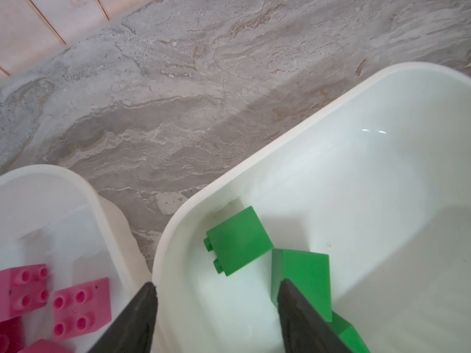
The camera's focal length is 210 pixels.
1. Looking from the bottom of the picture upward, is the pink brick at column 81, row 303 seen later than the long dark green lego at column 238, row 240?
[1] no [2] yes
1
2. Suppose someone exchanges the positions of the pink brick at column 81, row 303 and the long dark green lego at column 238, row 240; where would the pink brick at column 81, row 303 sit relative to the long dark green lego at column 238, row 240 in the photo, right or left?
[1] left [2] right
2
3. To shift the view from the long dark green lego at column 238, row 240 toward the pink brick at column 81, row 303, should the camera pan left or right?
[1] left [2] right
1
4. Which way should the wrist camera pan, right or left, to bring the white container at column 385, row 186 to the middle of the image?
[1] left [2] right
2
